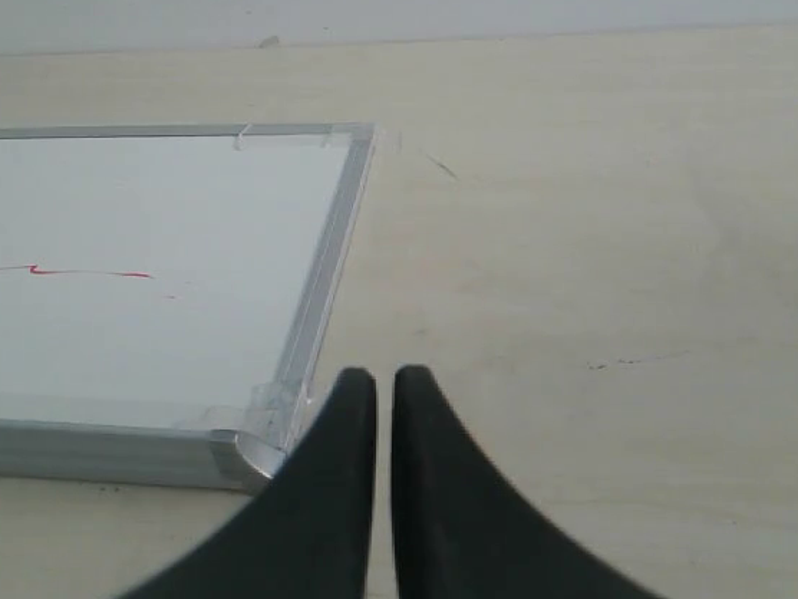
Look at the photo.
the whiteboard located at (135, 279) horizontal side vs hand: left
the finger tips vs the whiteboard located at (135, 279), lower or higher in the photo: lower
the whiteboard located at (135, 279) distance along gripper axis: 29 cm
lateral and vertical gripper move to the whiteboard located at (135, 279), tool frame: left: 15 cm / down: 11 cm
